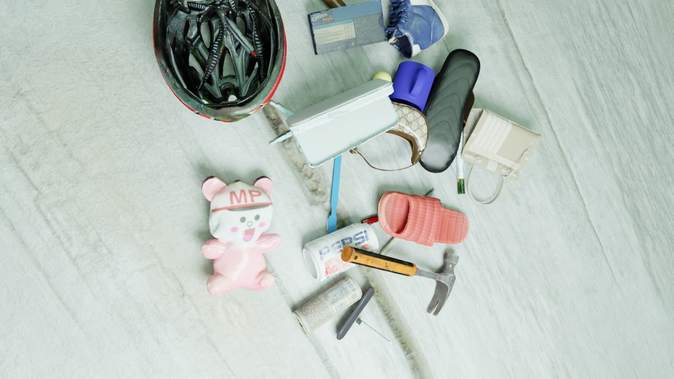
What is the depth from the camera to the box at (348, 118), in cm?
92.5
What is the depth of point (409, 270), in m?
0.951
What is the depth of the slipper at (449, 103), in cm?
104.6
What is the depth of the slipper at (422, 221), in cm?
101.8
